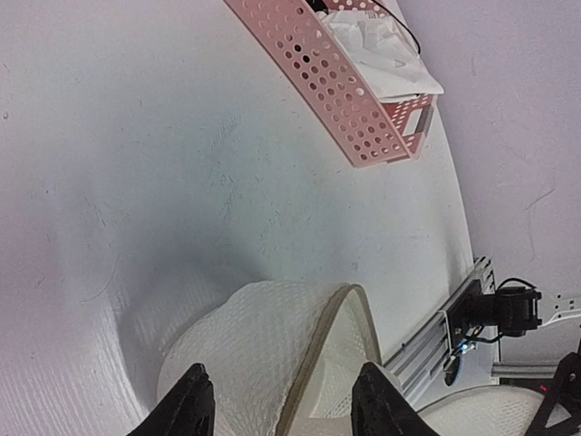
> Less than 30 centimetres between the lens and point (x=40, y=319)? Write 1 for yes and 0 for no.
1
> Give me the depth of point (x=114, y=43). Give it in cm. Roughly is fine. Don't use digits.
Twenty-two centimetres
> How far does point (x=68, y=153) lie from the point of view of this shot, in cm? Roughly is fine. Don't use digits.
Nineteen centimetres
